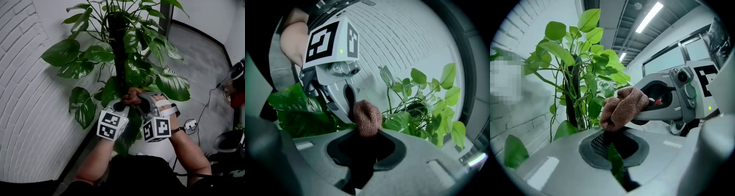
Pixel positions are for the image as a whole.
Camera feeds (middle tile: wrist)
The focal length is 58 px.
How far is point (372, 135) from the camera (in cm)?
6.2
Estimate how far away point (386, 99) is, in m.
0.604
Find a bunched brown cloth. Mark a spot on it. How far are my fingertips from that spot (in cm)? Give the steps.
Where the fingertips would meet: pixel (364, 124), depth ≈ 10.7 cm
Bunched brown cloth: pixel (367, 119), depth ≈ 6.9 cm
Forward = object depth - fingertip depth = 6.9 - 10.7 = -3.8 cm
Right of the fingertips ≈ 0.6 cm
Down from the fingertips ≈ -2.6 cm
Distance = √(forward² + right² + down²) = √((-3.8)² + 0.6² + (-2.6)²) = 4.6 cm
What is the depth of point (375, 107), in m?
0.081
